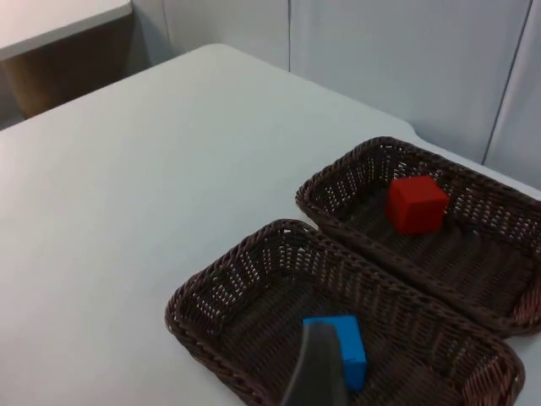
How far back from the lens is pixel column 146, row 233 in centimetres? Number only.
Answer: 66.2
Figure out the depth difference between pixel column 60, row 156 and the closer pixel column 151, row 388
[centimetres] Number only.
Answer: 29.4
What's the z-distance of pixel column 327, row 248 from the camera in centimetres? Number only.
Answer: 54.9
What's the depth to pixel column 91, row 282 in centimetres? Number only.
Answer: 60.4
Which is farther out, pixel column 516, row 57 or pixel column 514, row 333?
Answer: pixel column 516, row 57
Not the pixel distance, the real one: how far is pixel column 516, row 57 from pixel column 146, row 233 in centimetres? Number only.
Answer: 52.5
